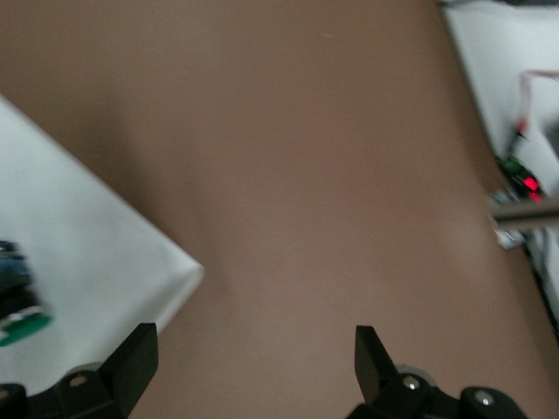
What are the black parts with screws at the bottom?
Gripper fingers
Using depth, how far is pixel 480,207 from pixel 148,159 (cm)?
Roughly 45.3 cm.
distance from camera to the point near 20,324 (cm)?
Roughly 29.8 cm.
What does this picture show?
A blurry view past two black gripper fingers shows a brown surface, with white surfaces at the left and upper right.
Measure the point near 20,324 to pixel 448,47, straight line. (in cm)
Roughly 62.8 cm.
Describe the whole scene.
Two black gripper fingers with visible screws reach in from the bottom edge over a plain brown surface. On the left is a white surface with a pointed corner, holding a dark object with a green part. At the upper right is another white area with a cable, a glowing red light and a metallic bar.
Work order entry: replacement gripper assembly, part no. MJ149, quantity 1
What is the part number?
MJ149
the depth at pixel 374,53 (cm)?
Roughly 47.4 cm.
